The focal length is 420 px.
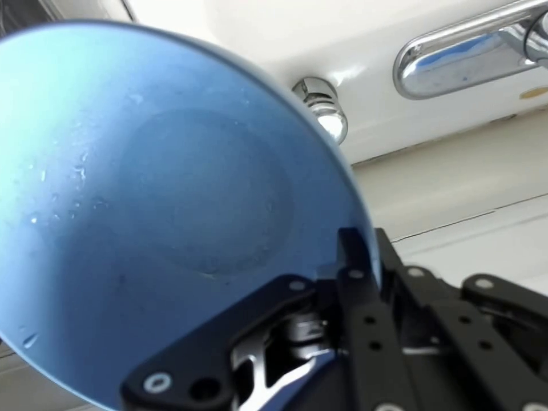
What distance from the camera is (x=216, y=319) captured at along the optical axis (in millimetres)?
105

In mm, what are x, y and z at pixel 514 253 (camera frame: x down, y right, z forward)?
(41, 206, 352)

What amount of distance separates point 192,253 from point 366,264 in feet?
0.35

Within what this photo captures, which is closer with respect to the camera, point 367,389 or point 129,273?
point 367,389

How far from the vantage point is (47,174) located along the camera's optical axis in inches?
7.02

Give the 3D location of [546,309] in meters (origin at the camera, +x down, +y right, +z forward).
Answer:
(0.027, 0.070, 0.106)

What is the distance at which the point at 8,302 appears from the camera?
0.573 feet

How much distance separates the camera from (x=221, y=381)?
0.09m

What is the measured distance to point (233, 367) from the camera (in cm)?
9.3

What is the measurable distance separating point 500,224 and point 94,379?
1.107ft

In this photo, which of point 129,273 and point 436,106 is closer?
point 129,273

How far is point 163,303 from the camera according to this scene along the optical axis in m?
0.21

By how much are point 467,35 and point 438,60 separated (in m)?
0.03

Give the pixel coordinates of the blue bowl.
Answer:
(176,188)

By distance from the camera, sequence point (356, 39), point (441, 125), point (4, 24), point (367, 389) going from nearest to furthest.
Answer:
point (367, 389) → point (4, 24) → point (356, 39) → point (441, 125)

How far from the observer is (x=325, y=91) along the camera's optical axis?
346 millimetres

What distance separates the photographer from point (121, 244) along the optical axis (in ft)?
0.67

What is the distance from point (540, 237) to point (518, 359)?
12.82 inches
